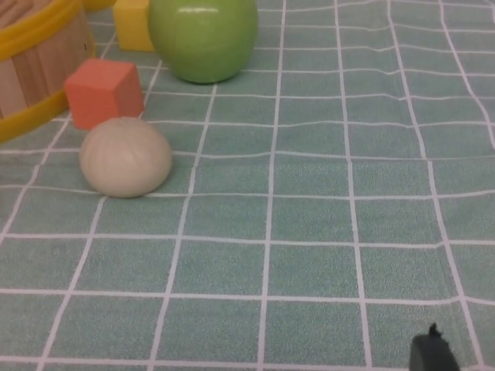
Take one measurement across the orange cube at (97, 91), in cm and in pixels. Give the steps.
Real size ≈ 4.9 cm
Opposite edges: (68, 100), (139, 81)
Apparent size = √((139 - 68)² + (100 - 81)²) = 73 px
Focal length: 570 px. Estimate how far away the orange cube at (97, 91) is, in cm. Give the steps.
Depth = focal length × real size / apparent size = 570 × 4.9 / 73 = 38.3 cm
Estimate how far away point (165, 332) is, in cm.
27.0
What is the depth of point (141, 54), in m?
0.477
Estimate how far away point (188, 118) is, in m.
0.405
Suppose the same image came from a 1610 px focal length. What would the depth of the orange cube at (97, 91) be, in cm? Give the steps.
Depth = focal length × real size / apparent size = 1610 × 4.9 / 73 = 108.1 cm
